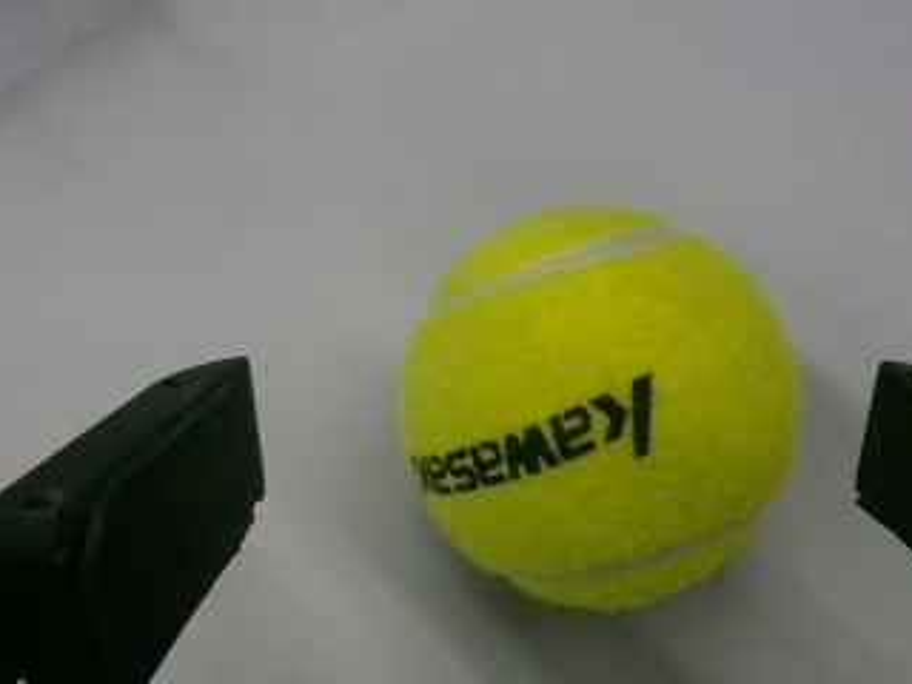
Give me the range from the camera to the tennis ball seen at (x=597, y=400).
76mm

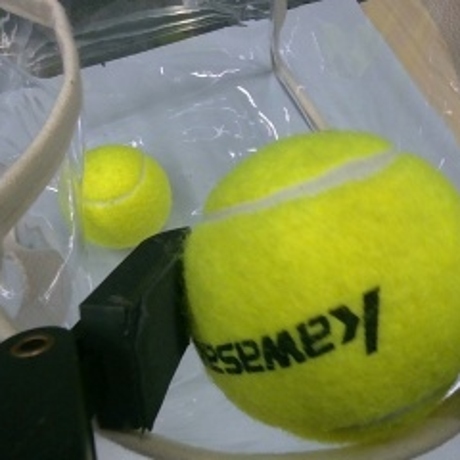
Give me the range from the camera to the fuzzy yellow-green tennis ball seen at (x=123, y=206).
244mm

